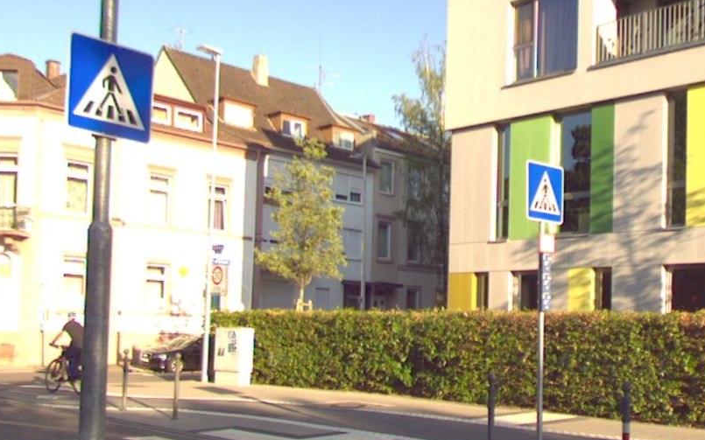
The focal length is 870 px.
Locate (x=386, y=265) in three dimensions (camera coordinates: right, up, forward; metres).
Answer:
(2.03, -2.57, 49.85)

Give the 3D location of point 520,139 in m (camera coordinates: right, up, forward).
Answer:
(4.21, 1.94, 21.65)

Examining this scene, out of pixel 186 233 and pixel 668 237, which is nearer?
pixel 668 237

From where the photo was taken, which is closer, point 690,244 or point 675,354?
point 675,354

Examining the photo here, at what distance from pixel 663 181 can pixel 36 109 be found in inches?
949

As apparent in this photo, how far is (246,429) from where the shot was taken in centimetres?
1293

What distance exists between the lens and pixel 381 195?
50164mm

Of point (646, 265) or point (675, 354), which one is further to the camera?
point (646, 265)

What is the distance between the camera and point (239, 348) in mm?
21676

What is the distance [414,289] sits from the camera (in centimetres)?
5131

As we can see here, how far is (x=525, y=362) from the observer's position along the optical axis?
1572 cm

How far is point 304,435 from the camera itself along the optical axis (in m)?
12.4

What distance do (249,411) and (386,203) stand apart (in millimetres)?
35053

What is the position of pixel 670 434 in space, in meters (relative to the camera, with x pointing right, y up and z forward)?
(4.75, -3.10, 12.52)

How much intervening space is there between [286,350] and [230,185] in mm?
19311

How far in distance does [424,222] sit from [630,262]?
110ft

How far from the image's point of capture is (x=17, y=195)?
41.4 metres

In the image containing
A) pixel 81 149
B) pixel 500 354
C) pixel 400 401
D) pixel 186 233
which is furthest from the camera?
pixel 186 233

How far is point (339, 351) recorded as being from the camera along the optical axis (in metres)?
19.6

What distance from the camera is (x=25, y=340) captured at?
32.9 m

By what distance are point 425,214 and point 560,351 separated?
3736 cm

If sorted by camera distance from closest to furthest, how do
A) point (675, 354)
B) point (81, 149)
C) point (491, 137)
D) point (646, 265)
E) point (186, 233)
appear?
point (675, 354)
point (646, 265)
point (491, 137)
point (81, 149)
point (186, 233)

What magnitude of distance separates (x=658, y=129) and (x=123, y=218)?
23.4 metres
